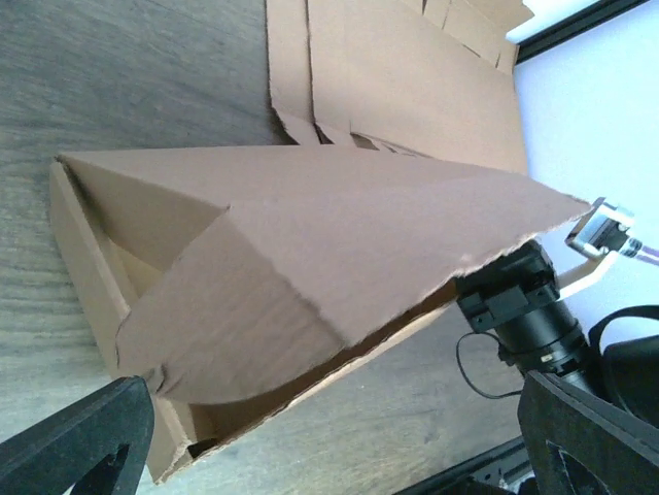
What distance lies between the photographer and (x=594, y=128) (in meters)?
0.73

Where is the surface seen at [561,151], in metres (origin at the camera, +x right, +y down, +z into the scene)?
(0.441, -0.193, 0.773)

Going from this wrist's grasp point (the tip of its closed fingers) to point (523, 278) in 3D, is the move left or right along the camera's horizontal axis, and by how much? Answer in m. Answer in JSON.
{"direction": "right", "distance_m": 0.139}

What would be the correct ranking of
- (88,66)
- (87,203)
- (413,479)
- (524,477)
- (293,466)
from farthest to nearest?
(524,477) > (413,479) > (293,466) > (88,66) > (87,203)

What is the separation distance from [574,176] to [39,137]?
31.98 inches

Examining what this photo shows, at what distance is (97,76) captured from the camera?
311 millimetres

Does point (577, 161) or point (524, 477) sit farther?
point (577, 161)

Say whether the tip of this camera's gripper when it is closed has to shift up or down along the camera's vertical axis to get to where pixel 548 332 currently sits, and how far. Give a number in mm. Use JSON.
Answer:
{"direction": "down", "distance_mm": 25}

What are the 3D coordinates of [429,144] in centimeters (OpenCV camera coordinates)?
(14.3, -15.7, 59.8)

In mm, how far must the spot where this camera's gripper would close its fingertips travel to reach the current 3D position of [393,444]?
422

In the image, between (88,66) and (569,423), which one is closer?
(569,423)

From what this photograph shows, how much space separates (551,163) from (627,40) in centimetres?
23.4

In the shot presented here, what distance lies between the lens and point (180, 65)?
359mm

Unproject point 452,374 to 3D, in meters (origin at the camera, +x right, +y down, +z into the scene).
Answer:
(0.166, 0.172, 0.560)

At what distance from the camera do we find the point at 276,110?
1.386 feet

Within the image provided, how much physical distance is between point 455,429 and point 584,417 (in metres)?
0.54

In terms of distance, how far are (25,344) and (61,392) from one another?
39mm

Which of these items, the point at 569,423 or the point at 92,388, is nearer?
the point at 569,423

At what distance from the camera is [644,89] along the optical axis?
68.1 centimetres

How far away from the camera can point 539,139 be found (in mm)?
808

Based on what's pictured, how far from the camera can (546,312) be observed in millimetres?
295

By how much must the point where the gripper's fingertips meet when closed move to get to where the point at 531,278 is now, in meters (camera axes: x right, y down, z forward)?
(0.144, -0.014, 0.198)

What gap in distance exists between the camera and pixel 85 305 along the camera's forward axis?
0.26 m

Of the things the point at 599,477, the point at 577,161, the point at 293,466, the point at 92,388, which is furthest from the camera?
the point at 577,161

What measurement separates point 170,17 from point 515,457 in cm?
74.0

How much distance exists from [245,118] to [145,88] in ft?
0.31

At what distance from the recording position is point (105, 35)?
320 millimetres
